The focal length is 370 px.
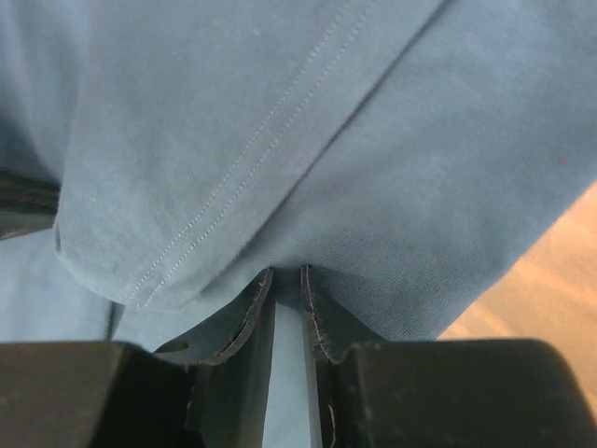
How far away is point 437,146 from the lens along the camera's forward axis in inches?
4.84

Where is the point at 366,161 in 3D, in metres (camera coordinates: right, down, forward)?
(0.023, -0.023, 0.128)

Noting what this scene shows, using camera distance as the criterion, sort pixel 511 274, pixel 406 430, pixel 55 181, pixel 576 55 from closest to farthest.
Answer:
pixel 406 430
pixel 576 55
pixel 511 274
pixel 55 181

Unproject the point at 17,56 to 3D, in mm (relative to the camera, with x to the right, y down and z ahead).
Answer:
(-117, -70, 151)

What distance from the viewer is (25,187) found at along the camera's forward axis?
0.153 meters

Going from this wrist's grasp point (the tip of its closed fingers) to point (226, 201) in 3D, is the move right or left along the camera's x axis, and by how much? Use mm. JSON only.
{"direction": "left", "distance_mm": 22}

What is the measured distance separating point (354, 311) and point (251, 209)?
5.6 cm

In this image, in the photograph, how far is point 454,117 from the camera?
0.120m

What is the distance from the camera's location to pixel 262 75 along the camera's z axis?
0.124 meters

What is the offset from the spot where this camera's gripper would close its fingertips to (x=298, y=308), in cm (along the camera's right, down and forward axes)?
(0.4, 1.4, 0.1)

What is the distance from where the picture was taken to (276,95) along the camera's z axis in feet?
0.408

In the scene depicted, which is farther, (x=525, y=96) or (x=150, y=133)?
(x=150, y=133)

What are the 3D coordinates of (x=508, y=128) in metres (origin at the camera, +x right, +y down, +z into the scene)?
(0.067, -0.031, 0.117)

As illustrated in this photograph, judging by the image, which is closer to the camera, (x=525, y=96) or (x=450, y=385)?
(x=450, y=385)

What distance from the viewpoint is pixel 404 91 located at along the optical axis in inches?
4.81

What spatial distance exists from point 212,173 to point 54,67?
84 mm

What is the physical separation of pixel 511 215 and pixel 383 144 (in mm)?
49

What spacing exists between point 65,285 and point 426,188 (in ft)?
0.574

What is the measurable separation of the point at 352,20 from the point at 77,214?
0.401ft

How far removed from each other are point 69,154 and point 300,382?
135 mm

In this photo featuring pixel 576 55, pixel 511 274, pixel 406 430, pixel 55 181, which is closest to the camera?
pixel 406 430

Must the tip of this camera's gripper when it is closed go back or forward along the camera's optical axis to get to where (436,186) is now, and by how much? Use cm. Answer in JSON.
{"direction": "back", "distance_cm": 2.4}

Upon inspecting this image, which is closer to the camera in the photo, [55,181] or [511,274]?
[511,274]

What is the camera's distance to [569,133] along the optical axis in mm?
111

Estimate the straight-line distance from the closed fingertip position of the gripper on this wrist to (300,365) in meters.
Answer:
0.043

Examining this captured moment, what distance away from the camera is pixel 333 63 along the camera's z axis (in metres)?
0.121

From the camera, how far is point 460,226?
0.126m
